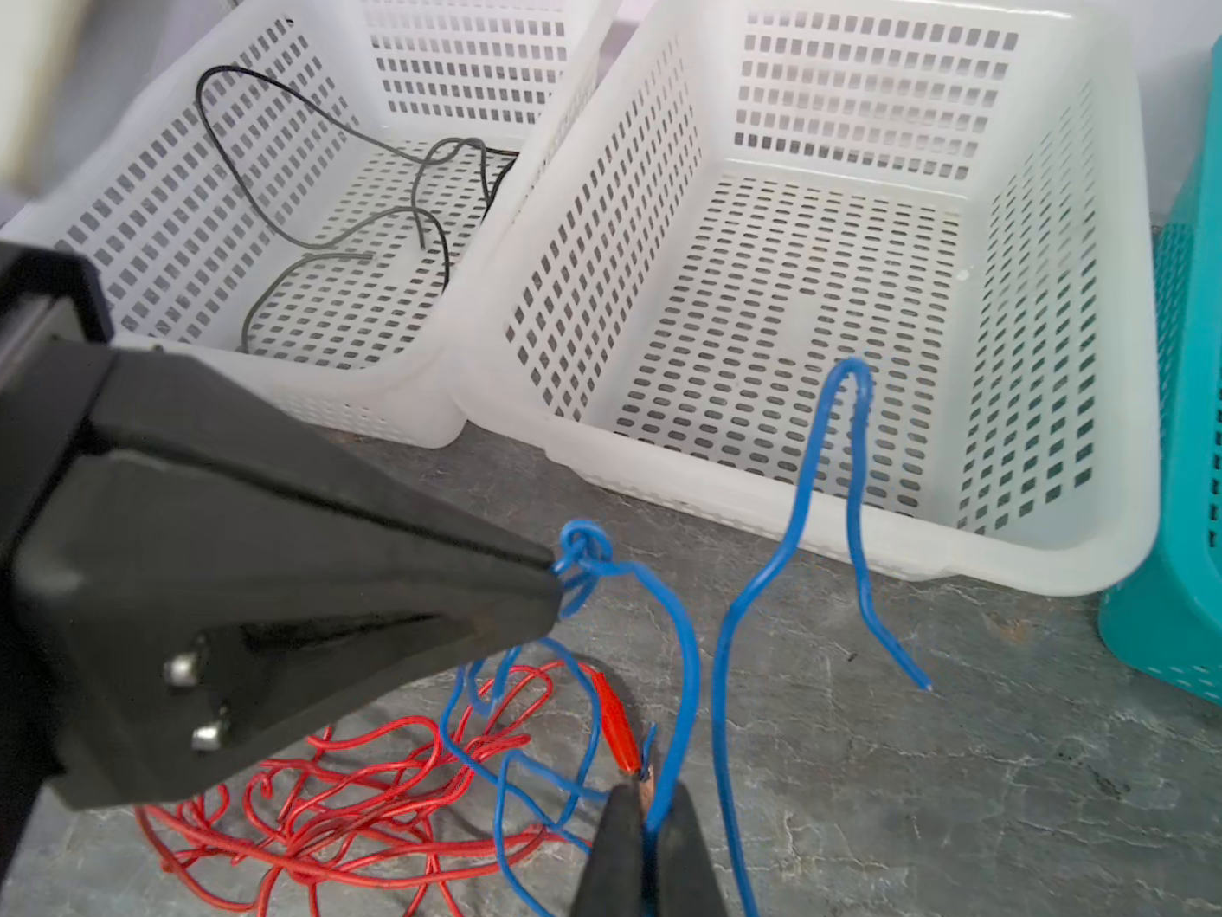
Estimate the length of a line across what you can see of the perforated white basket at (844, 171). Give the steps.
Physical size ≈ 26.4 cm
Edges: (509, 233), (1152, 306)
Apparent size = √((1152 - 509)² + (306 - 233)²) = 647 px
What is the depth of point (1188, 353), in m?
0.21
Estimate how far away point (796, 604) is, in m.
0.29
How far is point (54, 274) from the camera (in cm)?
10.3
